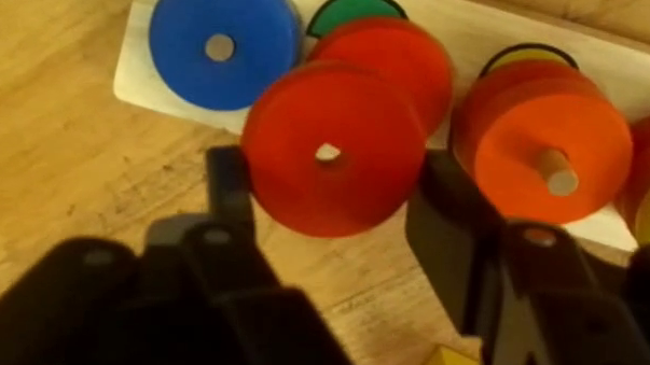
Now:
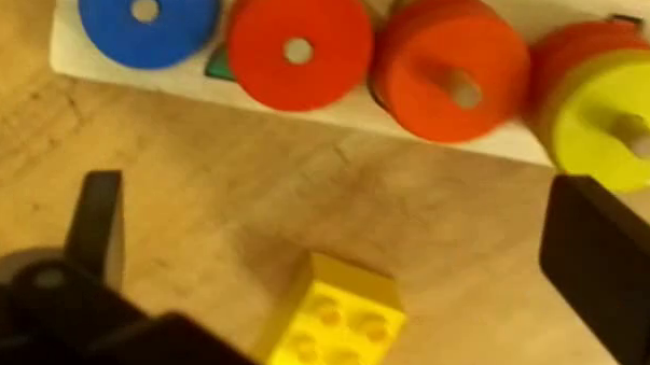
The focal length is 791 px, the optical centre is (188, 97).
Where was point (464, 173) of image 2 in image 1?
hidden
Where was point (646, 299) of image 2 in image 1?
on the gripper
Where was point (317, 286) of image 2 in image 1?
out of view
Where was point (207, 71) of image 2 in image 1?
moved
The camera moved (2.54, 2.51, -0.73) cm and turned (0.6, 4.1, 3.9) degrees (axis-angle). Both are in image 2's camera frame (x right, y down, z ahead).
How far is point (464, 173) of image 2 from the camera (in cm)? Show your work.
Match in image 1: hidden, so can't triangulate
Estimated depth: about 25.1 cm
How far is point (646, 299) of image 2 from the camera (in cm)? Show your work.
Match in image 1: it moves with the camera, so can't triangulate
Estimated depth: about 12.8 cm
